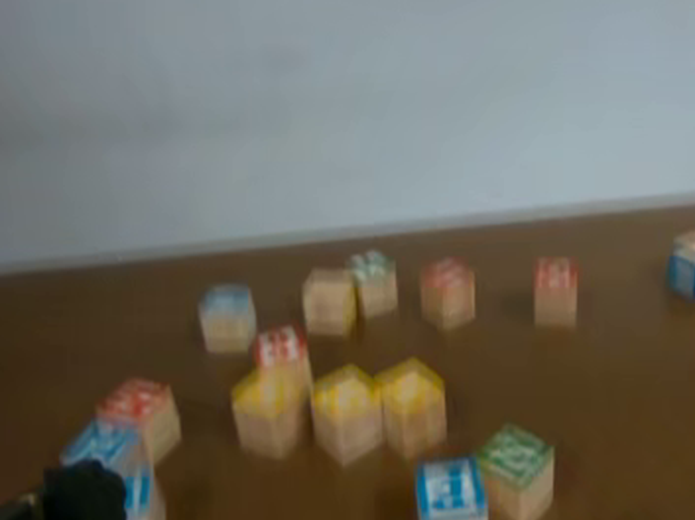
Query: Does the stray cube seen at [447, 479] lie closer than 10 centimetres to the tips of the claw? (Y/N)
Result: N.
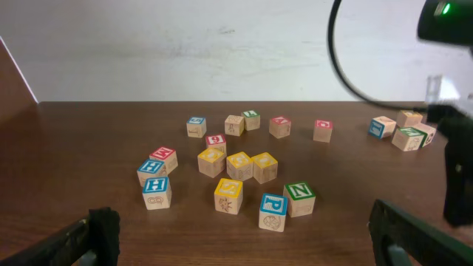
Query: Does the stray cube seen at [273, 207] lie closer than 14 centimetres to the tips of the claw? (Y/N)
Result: N.
